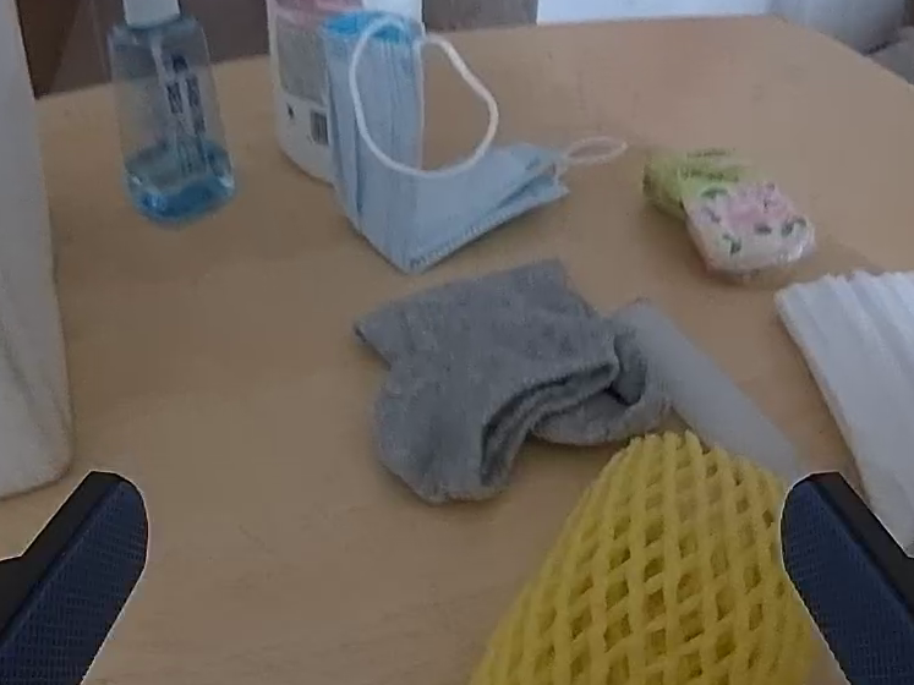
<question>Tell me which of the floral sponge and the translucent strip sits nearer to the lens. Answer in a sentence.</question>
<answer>Looking at the floral sponge and the translucent strip, the camera sits closer to the translucent strip.</answer>
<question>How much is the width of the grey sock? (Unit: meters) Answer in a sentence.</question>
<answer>To grasp the grey sock, the gripper must open about 0.084 meters.</answer>
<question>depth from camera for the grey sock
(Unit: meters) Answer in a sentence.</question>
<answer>The depth of the grey sock is 0.217 meters.</answer>
